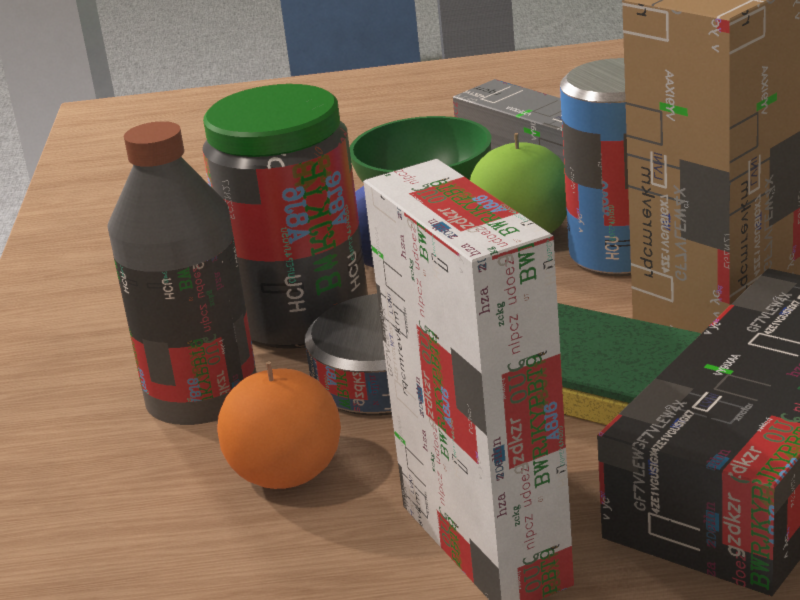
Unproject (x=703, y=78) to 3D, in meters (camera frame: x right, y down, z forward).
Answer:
(0.156, -0.114, 0.788)

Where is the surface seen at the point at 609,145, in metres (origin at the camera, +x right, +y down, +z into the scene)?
(0.124, -0.092, 0.911)

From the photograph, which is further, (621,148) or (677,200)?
(621,148)

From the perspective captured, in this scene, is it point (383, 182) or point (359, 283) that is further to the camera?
point (359, 283)

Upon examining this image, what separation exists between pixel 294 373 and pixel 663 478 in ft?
0.659

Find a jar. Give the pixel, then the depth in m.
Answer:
(287, 205), 0.867 m

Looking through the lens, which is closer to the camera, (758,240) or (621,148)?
(758,240)

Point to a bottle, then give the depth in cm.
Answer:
(179, 281), 81.2 cm

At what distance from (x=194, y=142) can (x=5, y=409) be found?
392 millimetres

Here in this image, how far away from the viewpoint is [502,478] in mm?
654

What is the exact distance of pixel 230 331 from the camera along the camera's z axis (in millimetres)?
841

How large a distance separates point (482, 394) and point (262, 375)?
182 millimetres

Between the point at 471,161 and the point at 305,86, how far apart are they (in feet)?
0.568

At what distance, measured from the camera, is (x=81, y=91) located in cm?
209.9

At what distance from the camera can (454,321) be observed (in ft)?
2.084

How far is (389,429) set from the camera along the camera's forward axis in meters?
0.830

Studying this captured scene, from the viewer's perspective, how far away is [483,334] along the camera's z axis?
61.8 cm

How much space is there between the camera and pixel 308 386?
30.48 inches

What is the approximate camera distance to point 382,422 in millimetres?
837
